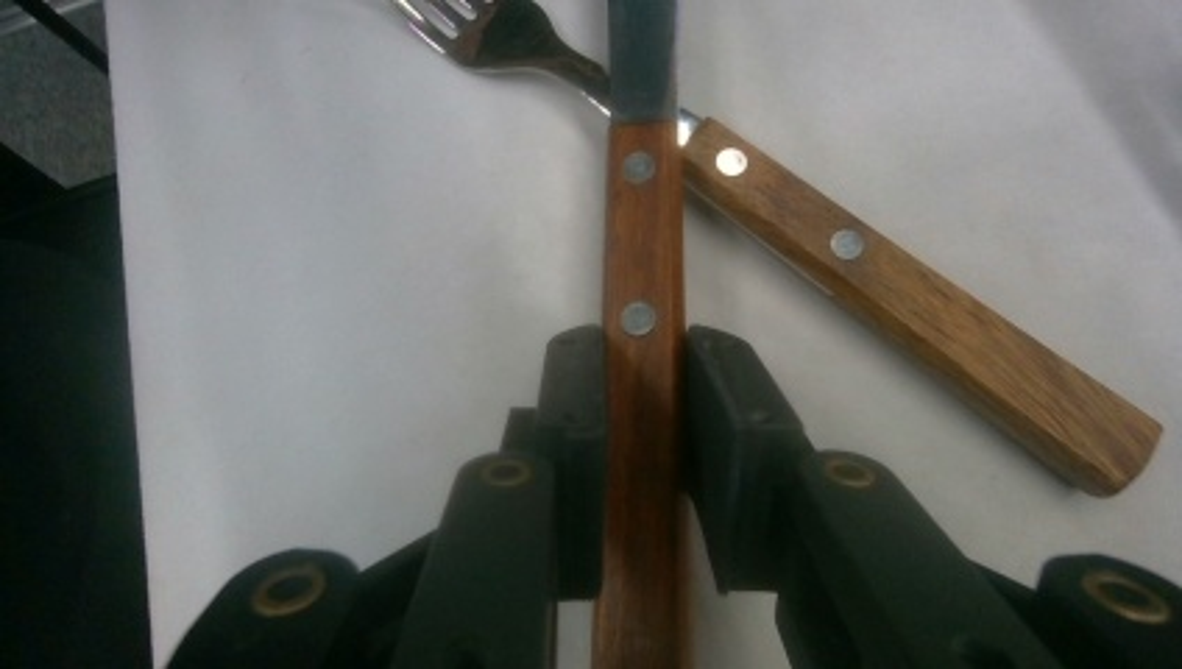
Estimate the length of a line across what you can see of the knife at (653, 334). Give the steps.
True span: about 1.1 cm
Edge pixels: (606, 334), (681, 334)
Span in pixels = 681 - 606 = 75 px
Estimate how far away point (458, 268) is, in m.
0.131
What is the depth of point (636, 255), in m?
0.091
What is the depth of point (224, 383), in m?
0.130
